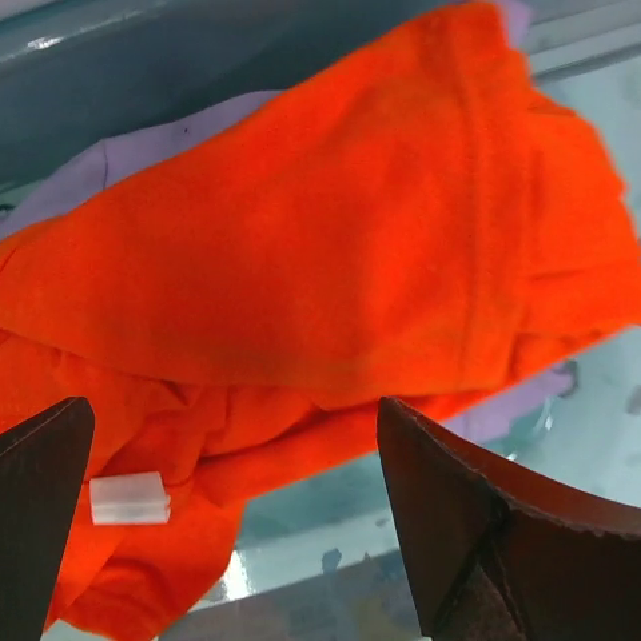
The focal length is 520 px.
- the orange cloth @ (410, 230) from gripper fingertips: 8.0 cm
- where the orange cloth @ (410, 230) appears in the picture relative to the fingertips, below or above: above
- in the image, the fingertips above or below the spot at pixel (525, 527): above
